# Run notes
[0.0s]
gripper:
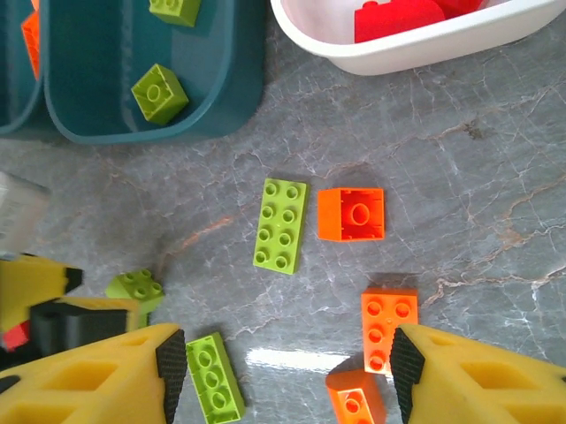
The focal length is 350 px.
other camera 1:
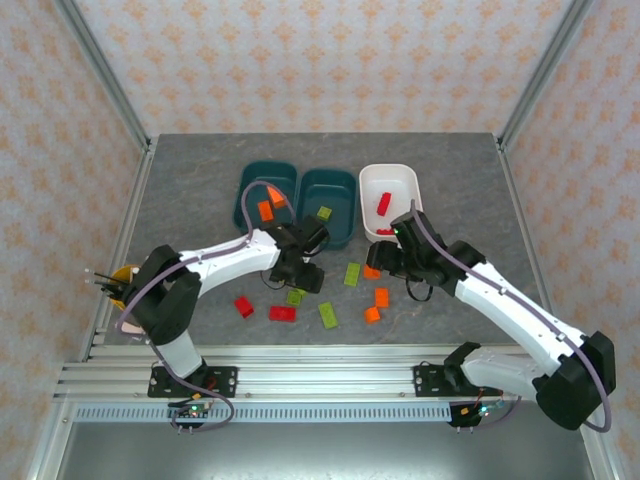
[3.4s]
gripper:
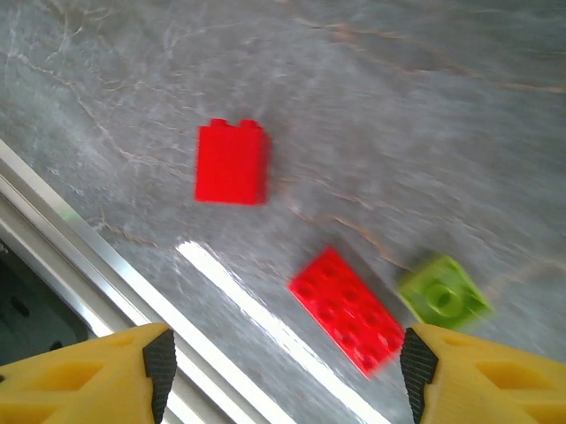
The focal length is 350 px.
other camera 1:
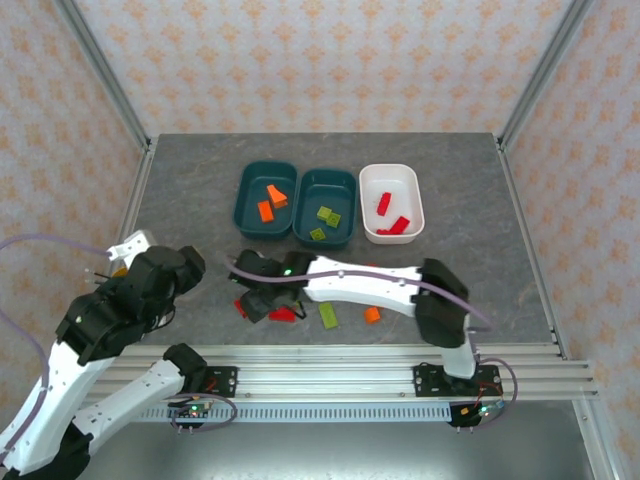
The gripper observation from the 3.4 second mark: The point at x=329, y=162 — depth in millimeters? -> 195
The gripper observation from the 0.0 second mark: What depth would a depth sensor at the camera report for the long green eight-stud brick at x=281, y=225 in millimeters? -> 239
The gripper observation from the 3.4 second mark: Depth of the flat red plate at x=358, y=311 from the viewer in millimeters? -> 178
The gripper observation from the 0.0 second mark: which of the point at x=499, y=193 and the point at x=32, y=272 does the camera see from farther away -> point at x=32, y=272
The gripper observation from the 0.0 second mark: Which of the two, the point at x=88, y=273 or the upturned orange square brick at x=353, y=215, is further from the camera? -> point at x=88, y=273
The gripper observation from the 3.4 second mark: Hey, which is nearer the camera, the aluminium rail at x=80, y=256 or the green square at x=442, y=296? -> green square
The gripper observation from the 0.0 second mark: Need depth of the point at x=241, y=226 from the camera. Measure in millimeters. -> 263
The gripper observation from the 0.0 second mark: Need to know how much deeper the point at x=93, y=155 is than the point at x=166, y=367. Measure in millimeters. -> 248
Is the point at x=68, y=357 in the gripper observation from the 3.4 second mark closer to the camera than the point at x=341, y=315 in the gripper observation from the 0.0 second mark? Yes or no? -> yes
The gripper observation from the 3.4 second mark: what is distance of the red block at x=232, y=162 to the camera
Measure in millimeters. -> 170
